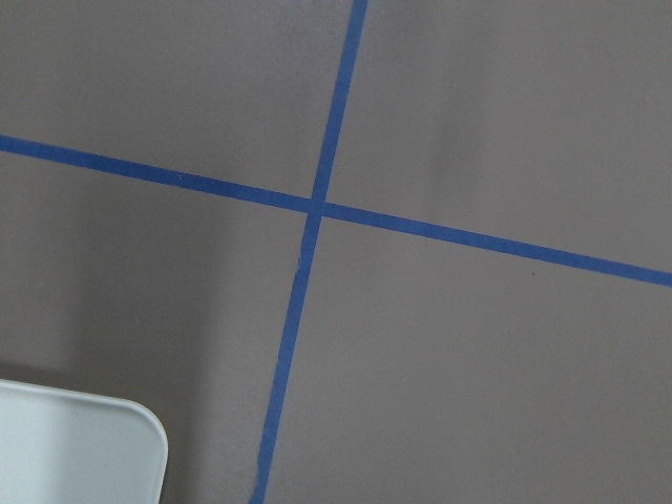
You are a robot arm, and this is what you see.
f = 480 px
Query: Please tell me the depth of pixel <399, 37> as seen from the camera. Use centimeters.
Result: 34.0
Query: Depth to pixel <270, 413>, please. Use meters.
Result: 0.337
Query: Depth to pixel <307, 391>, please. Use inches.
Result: 13.3
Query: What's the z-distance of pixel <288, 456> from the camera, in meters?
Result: 0.339
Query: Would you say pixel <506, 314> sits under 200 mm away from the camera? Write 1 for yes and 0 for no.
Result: 0
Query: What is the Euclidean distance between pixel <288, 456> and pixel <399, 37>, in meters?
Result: 0.304
